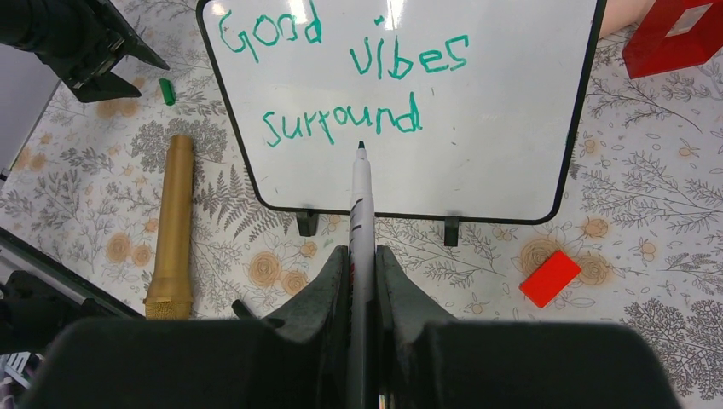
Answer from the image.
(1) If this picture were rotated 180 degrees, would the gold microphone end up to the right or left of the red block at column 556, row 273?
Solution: Right
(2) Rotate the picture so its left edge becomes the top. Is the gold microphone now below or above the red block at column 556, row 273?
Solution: Above
